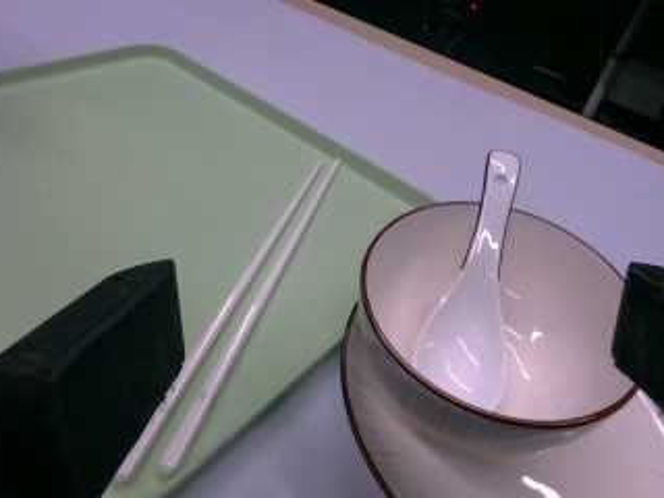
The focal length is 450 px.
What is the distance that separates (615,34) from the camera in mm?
1541

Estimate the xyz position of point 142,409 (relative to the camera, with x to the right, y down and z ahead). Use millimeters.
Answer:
(-31, 26, 75)

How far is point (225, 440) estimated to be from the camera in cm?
18.7

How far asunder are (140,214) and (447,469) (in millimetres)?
234

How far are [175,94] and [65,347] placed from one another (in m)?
0.398

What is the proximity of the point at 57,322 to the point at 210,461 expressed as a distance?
0.146 metres

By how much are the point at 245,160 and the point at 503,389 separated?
244 millimetres

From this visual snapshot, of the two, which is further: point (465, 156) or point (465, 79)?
point (465, 79)

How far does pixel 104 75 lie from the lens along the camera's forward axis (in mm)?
428

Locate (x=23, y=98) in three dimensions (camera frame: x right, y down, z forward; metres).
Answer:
(-0.252, -0.124, 0.383)

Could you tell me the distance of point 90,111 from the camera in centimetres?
37.9

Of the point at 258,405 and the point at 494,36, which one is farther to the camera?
the point at 494,36

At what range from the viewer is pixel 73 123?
14.27 inches

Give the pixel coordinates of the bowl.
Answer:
(501, 312)

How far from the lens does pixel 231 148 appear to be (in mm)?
358

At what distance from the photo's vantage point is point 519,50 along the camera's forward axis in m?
1.760

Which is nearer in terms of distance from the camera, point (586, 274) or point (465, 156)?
point (586, 274)

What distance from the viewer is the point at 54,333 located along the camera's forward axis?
0.206ft
